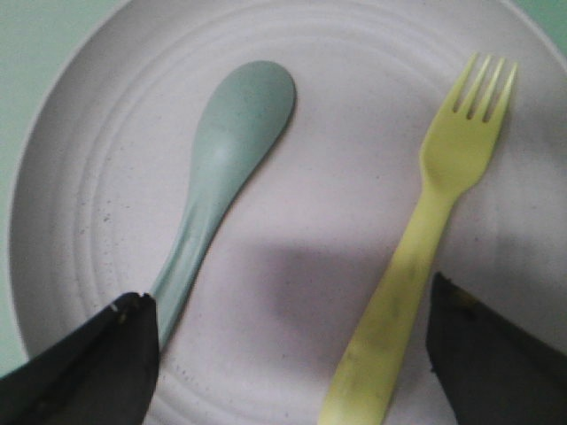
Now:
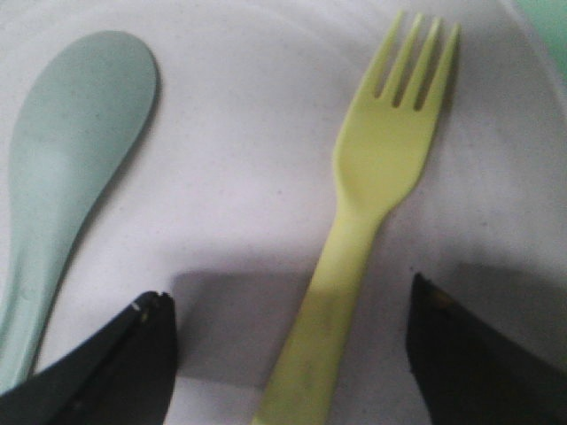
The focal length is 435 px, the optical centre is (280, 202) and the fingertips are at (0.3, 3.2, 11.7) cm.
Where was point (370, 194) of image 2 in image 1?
[448, 180]
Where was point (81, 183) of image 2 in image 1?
[242, 161]
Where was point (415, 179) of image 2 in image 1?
[482, 172]
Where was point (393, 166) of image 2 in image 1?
[466, 161]
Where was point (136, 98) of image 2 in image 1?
[281, 107]
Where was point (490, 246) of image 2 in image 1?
[538, 231]
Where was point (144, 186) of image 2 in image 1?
[279, 168]
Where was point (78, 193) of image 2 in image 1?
[239, 168]
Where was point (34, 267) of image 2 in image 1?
[201, 218]
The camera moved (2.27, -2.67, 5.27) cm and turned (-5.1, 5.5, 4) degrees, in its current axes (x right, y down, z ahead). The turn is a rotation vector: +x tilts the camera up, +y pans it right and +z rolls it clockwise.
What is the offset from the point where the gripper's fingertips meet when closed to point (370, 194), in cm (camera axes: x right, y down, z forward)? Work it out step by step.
In image 1: (448, 180)
Lens distortion: small
Without the rotation = (448, 180) rotated by (5.1, -5.5, -4) degrees = (400, 132)
Parallax in y = 132 - 194 = -62 px
Pixels from centre = 132 - 202 = -70 px
Depth = (focal length * move down - pixels from centre * move ahead) / parallax = (435 * (-2.67) - (-70) * 5.27) / (-62) = (-1161.45 - (-368.9)) / (-62) = -792.55 / (-62) = 12.8 cm
Right of the camera = (x - centre x) * depth / focal length = (370 - 280) * 12.8 / 435 = 2.6 cm
Down from the camera = (y - centre y) * depth / focal length = (194 - 202) * 12.8 / 435 = -0.2 cm
From the fingertips = (right, down, depth) - fingertips = (2.6, -0.2, 12.8) - (0.3, 3.2, 11.7) = (2.3, -3.4, 1.1) cm
Between the fingers? no
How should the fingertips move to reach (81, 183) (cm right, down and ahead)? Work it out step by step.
In image 1: (242, 161)
Lens distortion: small
Without the rotation = (242, 161) rotated by (5.1, -5.5, -4) degrees = (194, 125)
Parallax in x = 194 - 81 = 113 px
Pixels from centre = 194 - 280 = -86 px
Depth = (focal length * move right - pixels from centre * move ahead) / parallax = (435 * 2.27 - (-86) * 5.27) / 113 = (987.45 - (-453.22)) / 113 = 1440.67 / 113 = 12.7 cm
Right of the camera = (x - centre x) * depth / focal length = (81 - 280) * 12.7 / 435 = -5.8 cm
Down from the camera = (y - centre y) * depth / focal length = (183 - 202) * 12.7 / 435 = -0.6 cm
From the fingertips = (right, down, depth) - fingertips = (-5.8, -0.6, 12.7) - (0.3, 3.2, 11.7) = (-6.1, -3.8, 1.0) cm
Between the fingers? no
